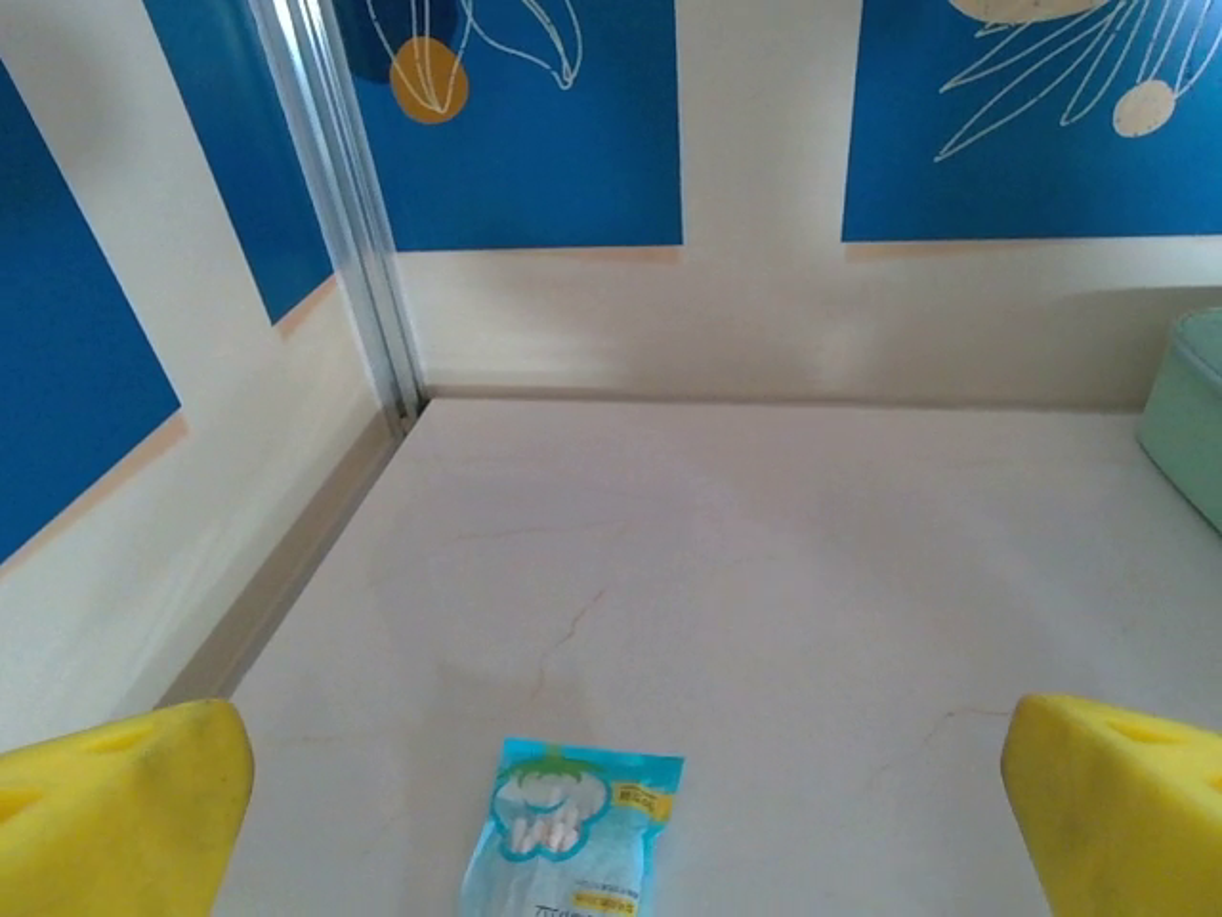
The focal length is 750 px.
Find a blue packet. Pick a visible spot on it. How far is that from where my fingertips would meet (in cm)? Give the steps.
Where the fingertips would meet: pixel (624, 737), depth ≈ 9.4 cm
Blue packet: pixel (579, 816), depth ≈ 34.3 cm
Forward = object depth - fingertip depth = 34.3 - 9.4 = 24.9 cm
Right of the fingertips ≈ -1.7 cm
Down from the fingertips ≈ 13.0 cm
Distance = sqrt(forward^2 + right^2 + down^2) = sqrt(24.9^2 + (-1.7)^2 + 13.0^2) = 28.1 cm
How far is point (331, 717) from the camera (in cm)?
42.1
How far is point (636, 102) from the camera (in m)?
0.55
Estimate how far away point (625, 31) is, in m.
0.52
